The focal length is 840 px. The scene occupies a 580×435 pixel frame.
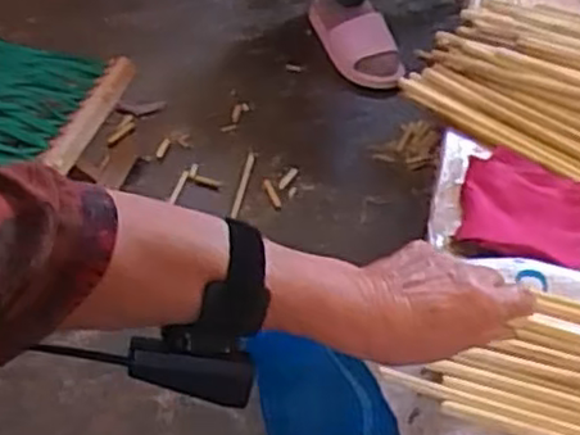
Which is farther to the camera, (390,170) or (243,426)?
(390,170)

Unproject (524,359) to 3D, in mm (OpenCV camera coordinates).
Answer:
(164, 100, 599)

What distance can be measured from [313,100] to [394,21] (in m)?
0.29

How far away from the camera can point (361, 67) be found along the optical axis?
1297 mm

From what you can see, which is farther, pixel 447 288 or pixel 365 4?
pixel 365 4

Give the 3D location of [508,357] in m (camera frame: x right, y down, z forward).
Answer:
(0.153, 0.098, 0.599)

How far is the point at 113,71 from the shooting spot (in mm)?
1019

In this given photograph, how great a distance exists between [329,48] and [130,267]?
95.8 centimetres

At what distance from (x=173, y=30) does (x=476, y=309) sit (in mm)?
990

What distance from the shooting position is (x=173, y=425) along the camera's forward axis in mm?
859

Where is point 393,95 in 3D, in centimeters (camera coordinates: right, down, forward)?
(15.7, -18.6, 127.8)

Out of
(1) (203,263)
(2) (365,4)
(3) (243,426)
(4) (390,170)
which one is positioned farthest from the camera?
(2) (365,4)

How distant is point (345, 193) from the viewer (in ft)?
3.75

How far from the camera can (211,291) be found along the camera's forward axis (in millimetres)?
434

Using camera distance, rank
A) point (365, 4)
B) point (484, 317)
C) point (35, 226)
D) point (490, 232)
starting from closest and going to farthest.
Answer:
1. point (35, 226)
2. point (484, 317)
3. point (490, 232)
4. point (365, 4)

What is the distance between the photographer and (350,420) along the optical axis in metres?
0.78

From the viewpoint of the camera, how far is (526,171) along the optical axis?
81.2 centimetres

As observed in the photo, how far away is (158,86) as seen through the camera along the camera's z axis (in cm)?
125.2

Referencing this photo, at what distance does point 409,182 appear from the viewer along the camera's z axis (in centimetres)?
115.5

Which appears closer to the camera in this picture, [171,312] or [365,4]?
[171,312]

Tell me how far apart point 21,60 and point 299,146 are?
1.298ft

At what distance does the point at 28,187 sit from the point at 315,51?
1.00 metres

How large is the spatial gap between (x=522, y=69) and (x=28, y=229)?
67.8 cm
